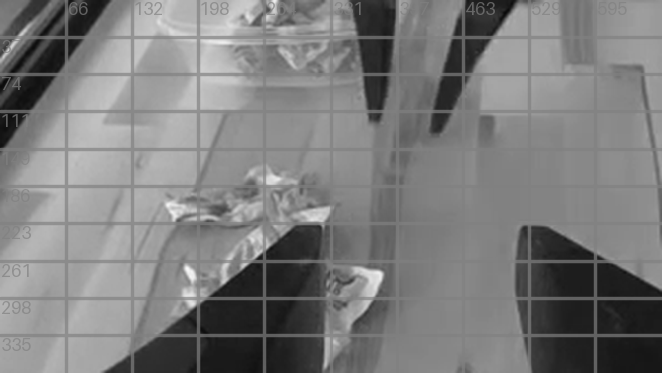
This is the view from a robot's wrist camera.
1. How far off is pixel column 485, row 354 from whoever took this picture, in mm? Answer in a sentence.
It's 290 mm away.
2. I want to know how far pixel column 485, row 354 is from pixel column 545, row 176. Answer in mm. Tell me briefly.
Roughly 99 mm in a straight line.
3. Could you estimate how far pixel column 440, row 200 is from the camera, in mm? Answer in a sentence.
The camera is 345 mm from pixel column 440, row 200.
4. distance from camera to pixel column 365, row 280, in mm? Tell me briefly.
Estimated at 311 mm.
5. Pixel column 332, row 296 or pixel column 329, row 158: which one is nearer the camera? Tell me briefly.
Going with pixel column 332, row 296.
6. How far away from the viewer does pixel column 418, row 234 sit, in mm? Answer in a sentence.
Pixel column 418, row 234 sits about 335 mm away.
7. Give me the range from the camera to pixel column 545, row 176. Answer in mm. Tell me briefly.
Estimated at 345 mm.
